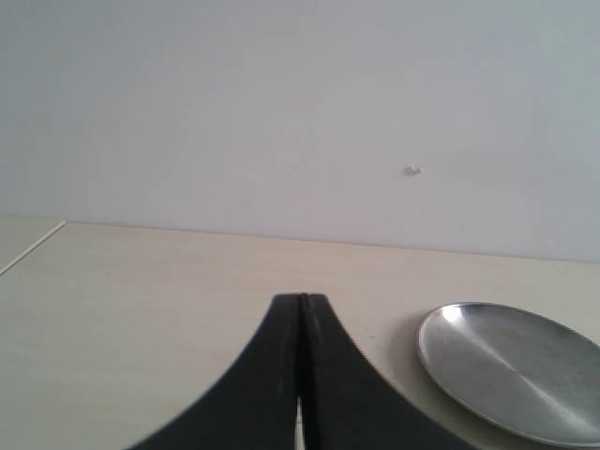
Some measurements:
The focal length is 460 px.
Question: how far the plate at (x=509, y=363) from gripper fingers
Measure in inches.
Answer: 17.0

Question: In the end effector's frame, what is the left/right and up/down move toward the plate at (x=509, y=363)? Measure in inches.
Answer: 8.4 right; 9.6 down

